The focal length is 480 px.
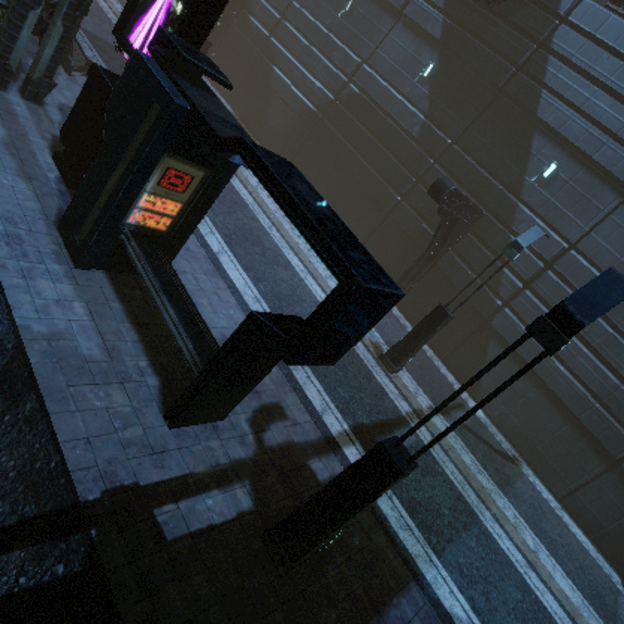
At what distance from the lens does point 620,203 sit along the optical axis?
15392mm

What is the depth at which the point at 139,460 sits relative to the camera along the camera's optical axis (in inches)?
253

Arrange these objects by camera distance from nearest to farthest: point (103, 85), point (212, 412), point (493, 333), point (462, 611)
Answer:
point (212, 412) → point (462, 611) → point (103, 85) → point (493, 333)

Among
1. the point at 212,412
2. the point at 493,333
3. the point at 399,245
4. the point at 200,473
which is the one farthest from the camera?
the point at 399,245

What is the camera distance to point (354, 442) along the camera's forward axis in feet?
33.5

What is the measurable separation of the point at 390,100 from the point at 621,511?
56.3ft

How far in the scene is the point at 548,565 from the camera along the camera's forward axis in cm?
1203

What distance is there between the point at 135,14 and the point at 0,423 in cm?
783

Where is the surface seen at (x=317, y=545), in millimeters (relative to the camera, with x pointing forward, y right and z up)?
(6230, 72, -3069)

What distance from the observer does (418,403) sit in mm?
13866

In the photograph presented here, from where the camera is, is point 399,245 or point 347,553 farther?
point 399,245

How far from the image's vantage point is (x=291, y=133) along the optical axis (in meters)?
23.3

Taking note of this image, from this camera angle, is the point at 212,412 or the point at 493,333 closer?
the point at 212,412

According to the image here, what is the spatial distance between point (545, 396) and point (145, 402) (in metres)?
13.8

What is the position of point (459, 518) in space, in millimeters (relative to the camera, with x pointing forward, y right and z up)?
(10765, 3341, -4701)

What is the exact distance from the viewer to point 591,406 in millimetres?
15136

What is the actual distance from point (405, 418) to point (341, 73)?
16388 millimetres

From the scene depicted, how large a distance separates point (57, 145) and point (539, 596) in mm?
14945

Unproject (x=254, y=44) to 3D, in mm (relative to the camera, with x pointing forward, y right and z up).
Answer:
(25215, -3000, 14024)

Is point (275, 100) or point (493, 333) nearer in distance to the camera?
point (493, 333)

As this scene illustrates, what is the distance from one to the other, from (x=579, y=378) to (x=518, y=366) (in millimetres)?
1932

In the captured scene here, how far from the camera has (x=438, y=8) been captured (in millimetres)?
19156

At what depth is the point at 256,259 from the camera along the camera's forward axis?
45.0 feet
